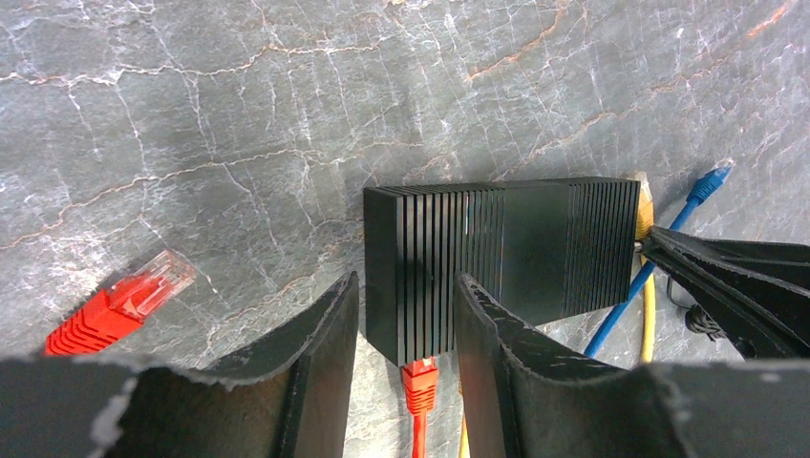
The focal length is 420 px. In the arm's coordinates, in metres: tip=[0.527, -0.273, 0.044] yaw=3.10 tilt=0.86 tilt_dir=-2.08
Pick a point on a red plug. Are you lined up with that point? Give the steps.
Red plug: at (111, 317)
Going straight down, the gripper lands at: (403, 280)
Error right in the image ≈ -0.090 m
Error up in the image ≈ -0.003 m
Image right, in the arm's axes = (cos(yaw), sin(yaw)) = (cos(3.10), sin(3.10)) = (-0.999, 0.042)
Image up, in the arm's axes = (-sin(yaw), cos(yaw)) = (-0.042, -0.999)
Move = error right * image right + error up * image up = -0.090 * (-0.999, 0.042) + (-0.003) * (-0.042, -0.999) = (0.090, -0.001) m
Goal = tip + move = (0.527, -0.273) + (0.090, -0.001) = (0.617, -0.274) m
Distance to move = sqrt(0.090^2 + (-0.001)^2) = 0.090 m
Lined up (within 0.02 m)? 0.090 >= 0.02, so no
